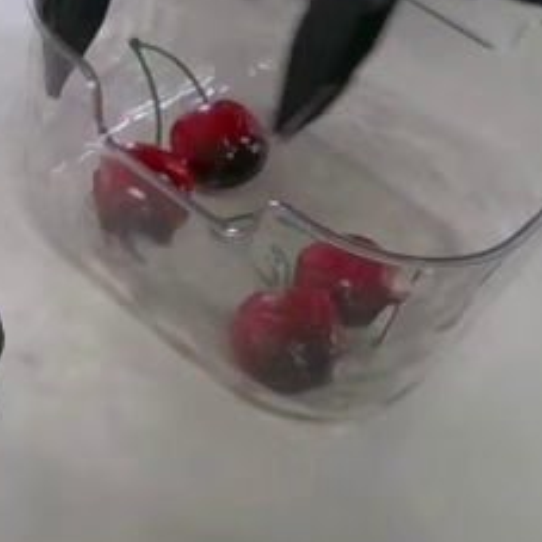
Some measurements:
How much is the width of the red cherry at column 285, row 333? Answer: About 3.1 centimeters across.
